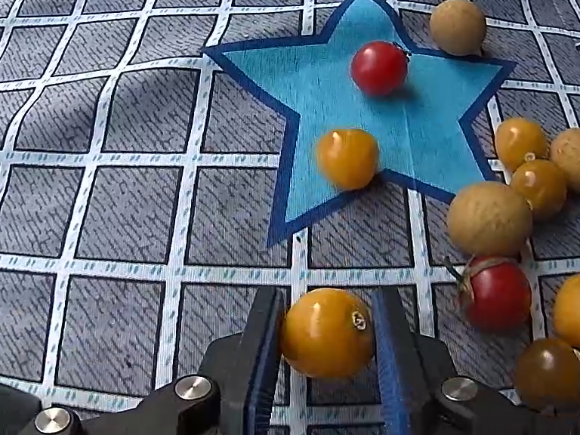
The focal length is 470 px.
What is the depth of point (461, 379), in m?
0.080
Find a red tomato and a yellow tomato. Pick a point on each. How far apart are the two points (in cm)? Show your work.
Red tomato: pixel (380, 64), depth ≈ 17.1 cm
Yellow tomato: pixel (329, 326), depth ≈ 10.8 cm
Difference across the image ≈ 8.1 cm
Depth difference = 17.1 − 10.8 = 6.3 cm
Total distance = √(difference across the image² + depth difference²) = √(8.1² + 6.3²) = 10.3 cm
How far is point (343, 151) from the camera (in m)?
0.150
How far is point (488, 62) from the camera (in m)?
0.199
